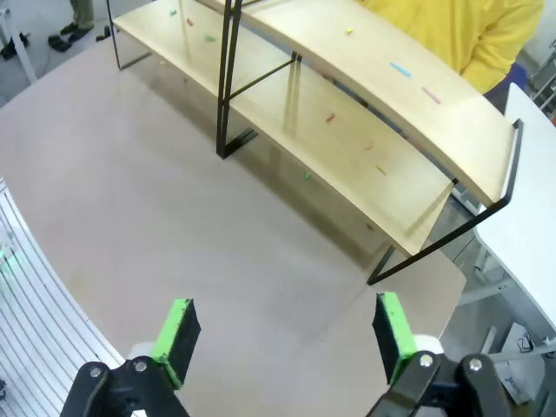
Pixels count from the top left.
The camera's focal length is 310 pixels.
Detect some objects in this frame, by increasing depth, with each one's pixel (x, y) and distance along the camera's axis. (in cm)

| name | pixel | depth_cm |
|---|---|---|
| white table | [118, 179] | 57.9 |
| white table | [520, 236] | 77.4 |
| black shoe | [56, 43] | 159.2 |
| black shoe | [70, 28] | 163.7 |
| black shoe | [78, 34] | 164.9 |

